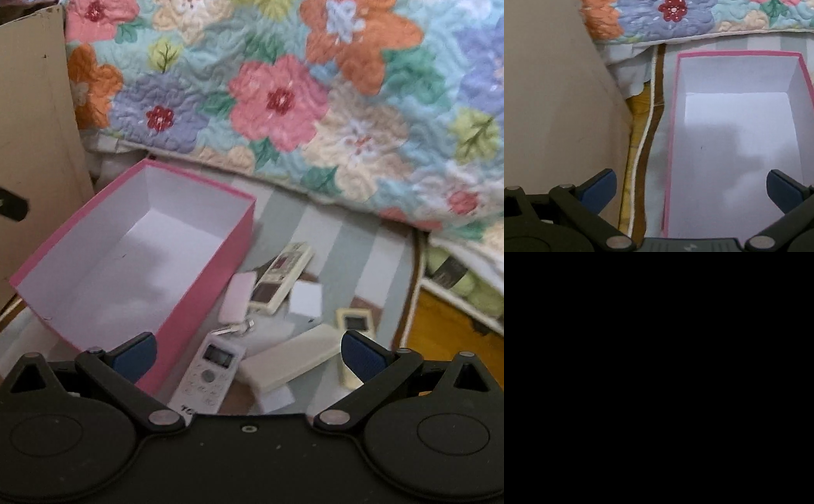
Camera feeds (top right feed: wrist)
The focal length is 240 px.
i need the depth for the tall beige panel seen at (506,83)
(Unit: centimetres) Answer: 16.3 cm
Is it point (595,106) or point (564,197) that's closer to the camera? Answer: point (564,197)
Which sits in front relative to the camera, point (728,243) or point (743,214)? Answer: point (728,243)
Quick sanity check: point (698,206) more than 70 cm out from the camera? Answer: no
